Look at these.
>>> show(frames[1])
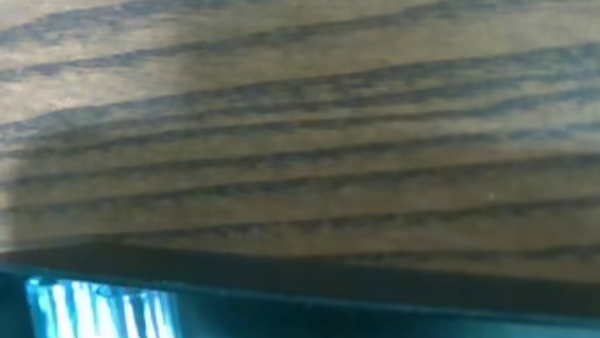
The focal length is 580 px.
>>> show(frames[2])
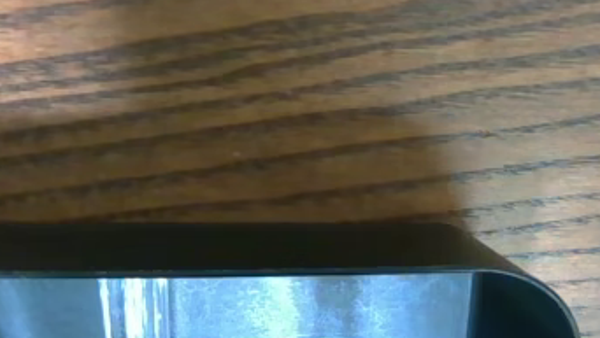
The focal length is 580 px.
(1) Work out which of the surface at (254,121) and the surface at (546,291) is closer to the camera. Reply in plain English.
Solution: Between the surface at (546,291) and the surface at (254,121), the nearer to the camera turns out to be the surface at (546,291).
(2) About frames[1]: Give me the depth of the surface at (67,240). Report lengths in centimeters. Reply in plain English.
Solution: The camera is separated from the surface at (67,240) by 14.1 cm.
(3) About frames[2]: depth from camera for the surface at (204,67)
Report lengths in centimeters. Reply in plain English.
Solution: The image puts the surface at (204,67) at a depth of 13.6 cm.
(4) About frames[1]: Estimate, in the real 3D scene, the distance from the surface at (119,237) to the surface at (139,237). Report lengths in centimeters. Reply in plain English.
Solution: Going straight from the surface at (119,237) to the surface at (139,237) covers 0.5 cm.
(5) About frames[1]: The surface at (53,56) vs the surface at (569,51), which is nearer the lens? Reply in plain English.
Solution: When the surface at (53,56) and the surface at (569,51) are compared by distance to the camera, the closer is the surface at (569,51).
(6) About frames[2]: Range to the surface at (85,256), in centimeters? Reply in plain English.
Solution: The z-distance from the camera to the surface at (85,256) is 11.9 cm.
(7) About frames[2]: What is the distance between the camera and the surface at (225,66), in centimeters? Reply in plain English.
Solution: In camera coordinates, the surface at (225,66) has a depth of 13.7 cm.
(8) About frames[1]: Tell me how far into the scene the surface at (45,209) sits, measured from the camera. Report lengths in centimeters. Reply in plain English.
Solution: From the lens, the surface at (45,209) is about 14.2 cm away.
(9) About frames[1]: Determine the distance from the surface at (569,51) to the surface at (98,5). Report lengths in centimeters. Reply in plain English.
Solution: In the real scene, the surface at (569,51) and the surface at (98,5) are separated by 10.2 cm, point to point.
